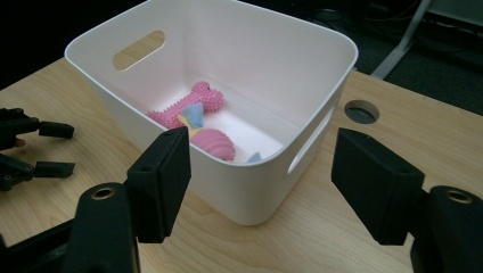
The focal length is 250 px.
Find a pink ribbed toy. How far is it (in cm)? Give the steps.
Pixel: (214, 141)
Opposite edges: (197, 132), (234, 154)
Size in the image = √((234 − 197)² + (154 − 132)²) = 43 px
Real size ≈ 5.3 cm
Depth = focal length × real size / size in the image = 250 × 5.3 / 43 = 30.8 cm
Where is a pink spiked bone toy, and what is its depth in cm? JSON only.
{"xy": [185, 105], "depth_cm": 34.9}
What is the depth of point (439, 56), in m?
1.428
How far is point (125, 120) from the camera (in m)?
0.245
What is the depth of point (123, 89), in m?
0.332
